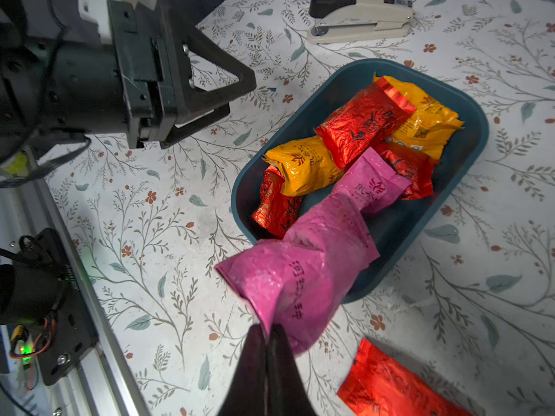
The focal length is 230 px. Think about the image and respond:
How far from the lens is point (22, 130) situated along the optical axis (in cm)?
12.9

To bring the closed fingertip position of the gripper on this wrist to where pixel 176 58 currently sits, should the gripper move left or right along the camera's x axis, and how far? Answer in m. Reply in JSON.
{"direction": "left", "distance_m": 0.063}

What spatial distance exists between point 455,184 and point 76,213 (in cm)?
49.2

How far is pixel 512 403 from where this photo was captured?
20.6cm

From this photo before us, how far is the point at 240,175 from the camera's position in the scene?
0.25 m

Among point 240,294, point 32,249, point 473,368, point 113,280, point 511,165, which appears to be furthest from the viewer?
point 32,249

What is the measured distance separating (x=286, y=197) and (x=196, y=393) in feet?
0.71

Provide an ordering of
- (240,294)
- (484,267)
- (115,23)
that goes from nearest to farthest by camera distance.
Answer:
(240,294) < (115,23) < (484,267)

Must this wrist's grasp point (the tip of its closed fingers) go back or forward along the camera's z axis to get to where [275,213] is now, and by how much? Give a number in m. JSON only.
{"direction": "forward", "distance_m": 0.155}

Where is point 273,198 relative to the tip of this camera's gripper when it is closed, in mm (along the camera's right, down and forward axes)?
(-2, -59, 156)

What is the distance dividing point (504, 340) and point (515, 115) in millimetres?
240

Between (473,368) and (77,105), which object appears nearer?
(77,105)

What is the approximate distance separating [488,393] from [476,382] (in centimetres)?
1.0

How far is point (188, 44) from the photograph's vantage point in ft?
0.53

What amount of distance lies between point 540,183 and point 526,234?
0.06 metres

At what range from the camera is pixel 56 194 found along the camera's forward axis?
0.37 m

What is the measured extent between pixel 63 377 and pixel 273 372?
354 mm

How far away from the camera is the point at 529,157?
0.888ft

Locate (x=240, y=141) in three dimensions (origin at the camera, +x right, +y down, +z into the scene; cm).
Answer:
(-5.6, -9.3, 34.7)

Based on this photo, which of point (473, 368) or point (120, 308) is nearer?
point (473, 368)

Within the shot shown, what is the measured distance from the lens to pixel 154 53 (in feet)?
0.48

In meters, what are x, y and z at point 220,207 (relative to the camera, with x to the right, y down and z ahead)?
(-0.079, -0.001, 0.315)

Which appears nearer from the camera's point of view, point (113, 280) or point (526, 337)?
point (526, 337)

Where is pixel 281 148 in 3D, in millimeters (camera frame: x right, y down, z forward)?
(4, -61, 253)

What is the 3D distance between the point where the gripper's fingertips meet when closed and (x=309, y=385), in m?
0.18

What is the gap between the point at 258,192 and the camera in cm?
27.0

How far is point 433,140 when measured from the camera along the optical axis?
26.0cm
